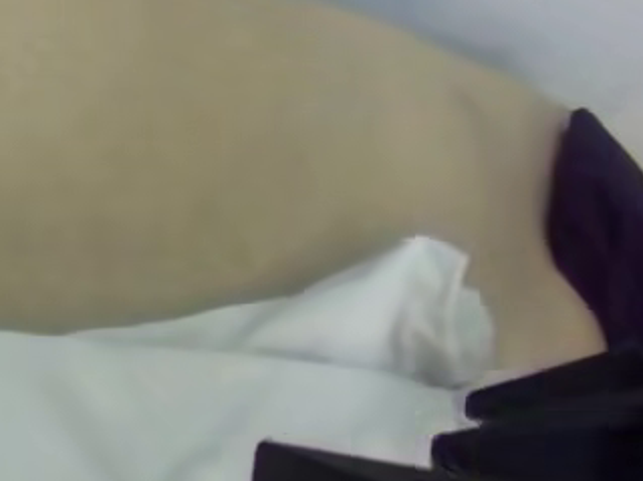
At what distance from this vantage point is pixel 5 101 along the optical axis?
24.2 cm

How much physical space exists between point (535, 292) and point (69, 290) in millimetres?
352

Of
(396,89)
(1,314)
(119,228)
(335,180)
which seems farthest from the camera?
(396,89)

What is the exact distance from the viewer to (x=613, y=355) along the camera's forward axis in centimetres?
27.9

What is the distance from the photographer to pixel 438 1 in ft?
1.743

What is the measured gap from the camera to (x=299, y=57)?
14.83 inches

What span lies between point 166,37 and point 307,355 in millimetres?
160

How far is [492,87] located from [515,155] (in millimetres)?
57

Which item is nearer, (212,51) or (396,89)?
(212,51)

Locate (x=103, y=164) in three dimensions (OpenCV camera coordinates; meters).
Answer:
(-0.085, -0.031, 0.265)

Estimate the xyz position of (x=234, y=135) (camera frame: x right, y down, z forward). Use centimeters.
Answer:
(-3.9, -4.8, 32.1)

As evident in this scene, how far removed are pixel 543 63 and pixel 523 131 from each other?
0.201 m

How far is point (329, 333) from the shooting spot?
0.878 feet

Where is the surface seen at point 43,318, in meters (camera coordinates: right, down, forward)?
(-0.096, 0.028, 0.227)

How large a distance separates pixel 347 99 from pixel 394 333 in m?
0.158

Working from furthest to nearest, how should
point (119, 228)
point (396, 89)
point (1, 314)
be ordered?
1. point (396, 89)
2. point (119, 228)
3. point (1, 314)

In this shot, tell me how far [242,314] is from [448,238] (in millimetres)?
199

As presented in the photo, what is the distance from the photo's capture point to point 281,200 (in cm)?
32.9

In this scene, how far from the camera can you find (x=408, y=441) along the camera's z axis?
27.7 cm

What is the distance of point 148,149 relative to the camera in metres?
0.283

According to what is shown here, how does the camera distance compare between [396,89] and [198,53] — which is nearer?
[198,53]

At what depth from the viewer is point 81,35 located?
0.279m

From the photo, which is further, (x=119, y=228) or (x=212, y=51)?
(x=212, y=51)
